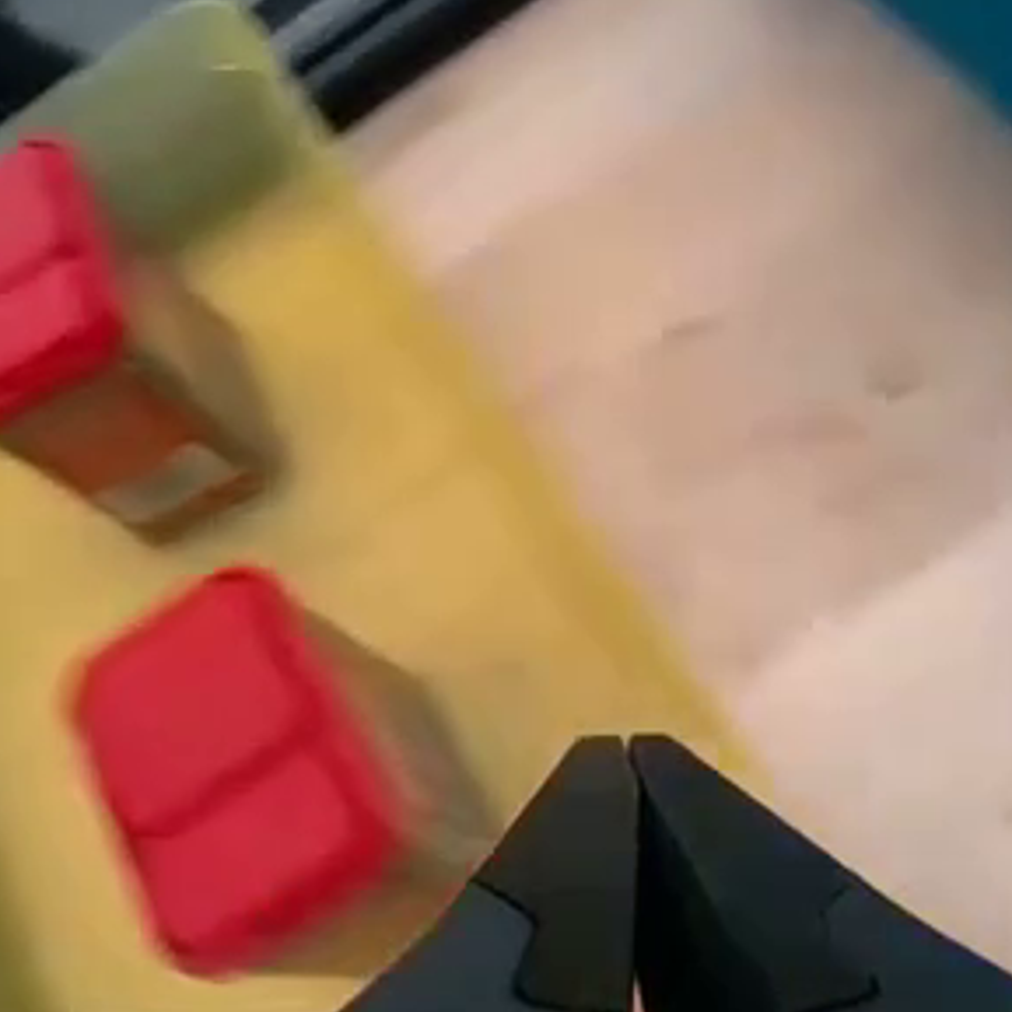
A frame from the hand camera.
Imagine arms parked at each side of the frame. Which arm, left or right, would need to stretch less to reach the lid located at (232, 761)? Left.
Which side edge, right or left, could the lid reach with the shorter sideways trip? Left.
